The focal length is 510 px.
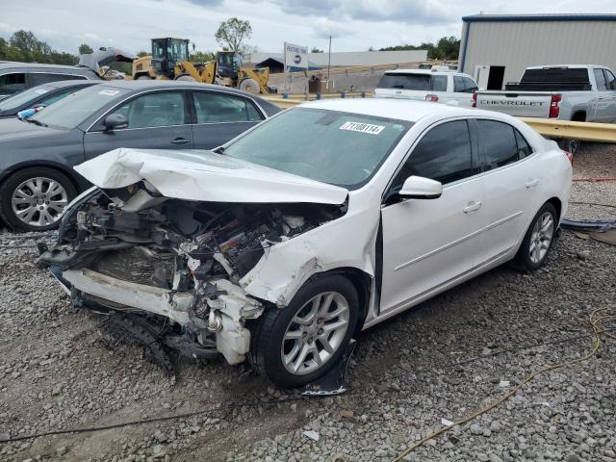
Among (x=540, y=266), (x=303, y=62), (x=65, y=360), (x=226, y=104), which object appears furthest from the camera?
(x=303, y=62)

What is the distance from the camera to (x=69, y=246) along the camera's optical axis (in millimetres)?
3289

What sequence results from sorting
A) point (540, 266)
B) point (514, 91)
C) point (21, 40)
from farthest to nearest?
point (21, 40), point (514, 91), point (540, 266)

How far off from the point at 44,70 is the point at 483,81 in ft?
63.0

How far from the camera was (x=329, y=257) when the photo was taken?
2879mm

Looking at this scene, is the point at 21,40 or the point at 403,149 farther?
the point at 21,40

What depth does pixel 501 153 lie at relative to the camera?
425 cm

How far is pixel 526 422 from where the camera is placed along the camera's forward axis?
2.93m

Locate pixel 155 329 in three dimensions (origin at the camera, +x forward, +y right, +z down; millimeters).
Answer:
(3090, -930, 601)

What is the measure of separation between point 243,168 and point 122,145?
10.7 ft

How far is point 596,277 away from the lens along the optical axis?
486 centimetres

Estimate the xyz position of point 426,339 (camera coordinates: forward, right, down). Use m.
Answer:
(3.77, 0.88, 0.81)

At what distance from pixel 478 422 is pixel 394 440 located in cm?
54

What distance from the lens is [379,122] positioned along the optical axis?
3701 mm

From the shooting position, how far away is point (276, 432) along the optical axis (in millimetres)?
2797

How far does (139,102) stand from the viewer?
6203 millimetres

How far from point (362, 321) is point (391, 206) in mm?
781

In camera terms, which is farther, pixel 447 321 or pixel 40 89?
pixel 40 89

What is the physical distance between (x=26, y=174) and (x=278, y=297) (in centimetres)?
414

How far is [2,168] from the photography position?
5.34m

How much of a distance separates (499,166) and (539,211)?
861mm

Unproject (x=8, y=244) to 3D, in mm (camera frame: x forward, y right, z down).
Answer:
(5176, -3062, 143)
